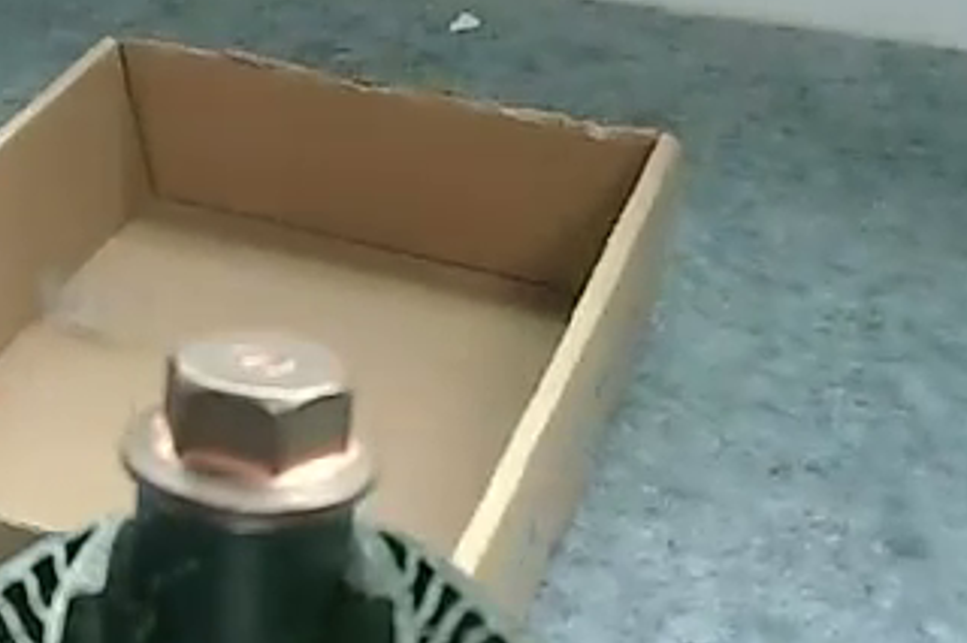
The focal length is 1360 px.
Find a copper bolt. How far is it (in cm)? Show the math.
Location: (252, 433)
Edges: (127, 436), (353, 419)
Size in pixels = sqrt((353 - 127)^2 + (436 - 419)^2) = 227 px
Physical size: about 1.9 cm
Distance from the camera = focal length * physical size / size in pixels = 1360 * 1.9 / 227 = 11.4 cm
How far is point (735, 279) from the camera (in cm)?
35.0
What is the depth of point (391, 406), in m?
0.319
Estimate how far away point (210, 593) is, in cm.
11.0
